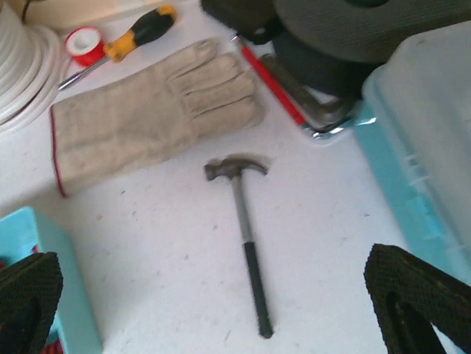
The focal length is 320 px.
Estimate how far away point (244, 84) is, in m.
0.37
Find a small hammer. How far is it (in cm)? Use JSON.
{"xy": [230, 167], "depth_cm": 33.6}
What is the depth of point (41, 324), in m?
0.09
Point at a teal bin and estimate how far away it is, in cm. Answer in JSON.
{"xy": [9, 239], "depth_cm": 30.7}
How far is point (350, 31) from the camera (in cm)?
32.4
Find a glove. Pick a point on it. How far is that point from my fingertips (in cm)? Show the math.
Where the fingertips would meet: pixel (206, 264), depth ≈ 9.6 cm
Glove: pixel (125, 125), depth ≈ 36.8 cm
Ahead = object depth − fingertip depth = 36.8 − 9.6 = 27.2 cm
Right of the fingertips ≈ -9.0 cm
Down from the fingertips ≈ -6.4 cm
Distance = √(ahead² + right² + down²) = √(27.2² + (-9.0)² + (-6.4)²) = 29.4 cm
